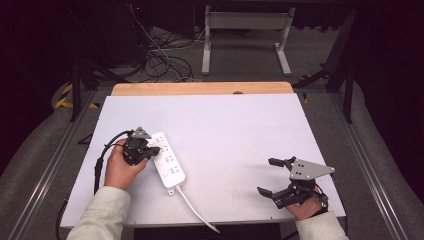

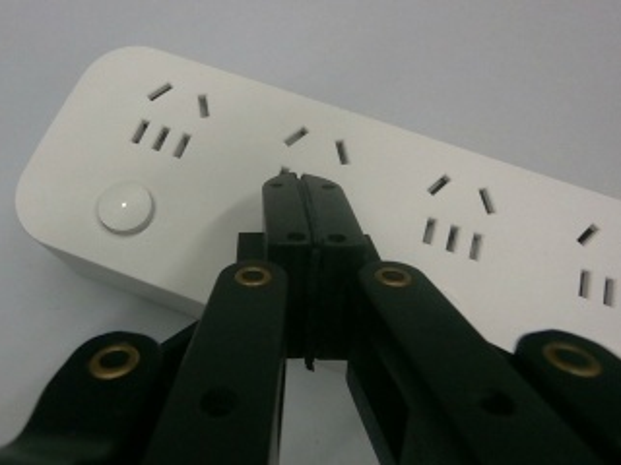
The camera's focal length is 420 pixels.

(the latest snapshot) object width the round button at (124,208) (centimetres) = 1.4
